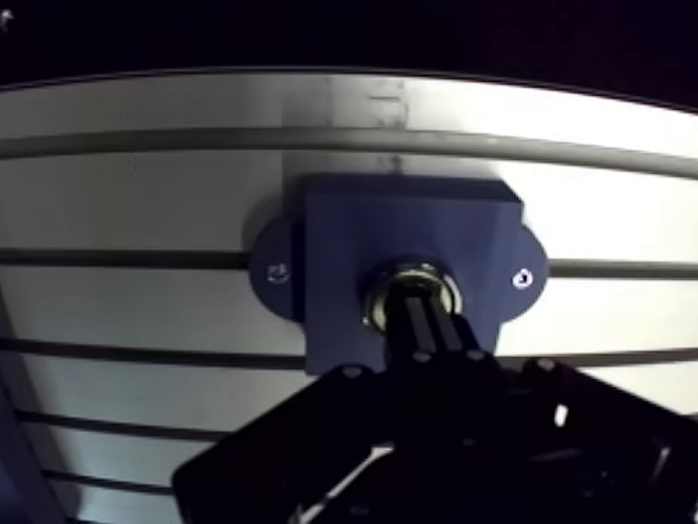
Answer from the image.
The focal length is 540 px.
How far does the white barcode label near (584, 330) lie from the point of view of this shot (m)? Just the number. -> not found
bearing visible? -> yes
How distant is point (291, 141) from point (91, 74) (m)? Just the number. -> 0.082
